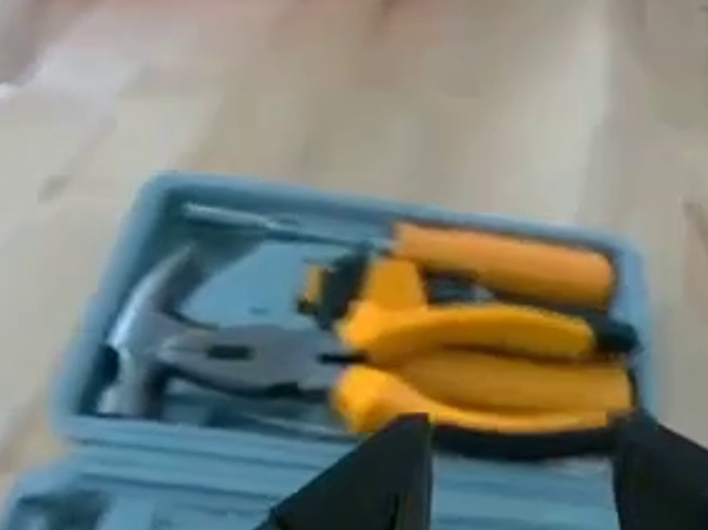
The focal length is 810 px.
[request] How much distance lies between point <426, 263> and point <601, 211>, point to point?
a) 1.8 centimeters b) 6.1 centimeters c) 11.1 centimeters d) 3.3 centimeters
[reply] c
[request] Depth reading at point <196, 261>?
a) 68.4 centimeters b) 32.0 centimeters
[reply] b
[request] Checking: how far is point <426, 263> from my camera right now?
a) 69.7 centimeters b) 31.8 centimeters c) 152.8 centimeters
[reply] b
